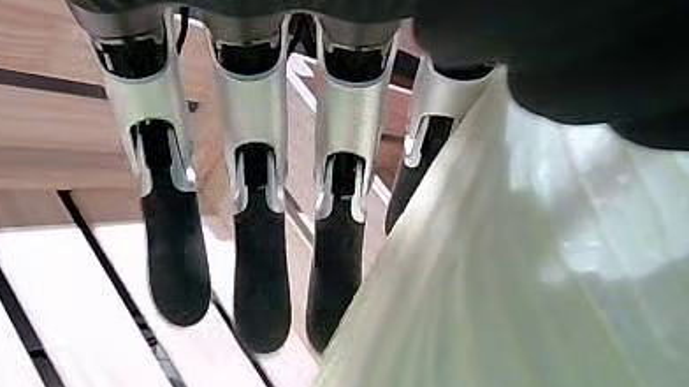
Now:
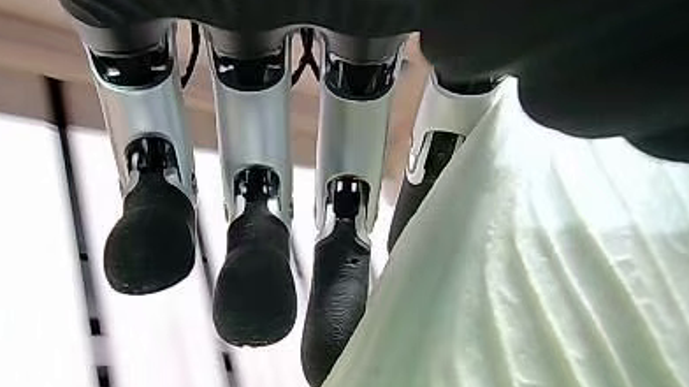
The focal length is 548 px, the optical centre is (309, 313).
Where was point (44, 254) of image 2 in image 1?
out of view
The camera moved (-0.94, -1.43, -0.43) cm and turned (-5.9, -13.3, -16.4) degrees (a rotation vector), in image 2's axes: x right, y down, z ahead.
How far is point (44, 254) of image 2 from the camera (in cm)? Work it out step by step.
In image 1: out of view, so can't triangulate
Estimated depth ≈ 33.1 cm
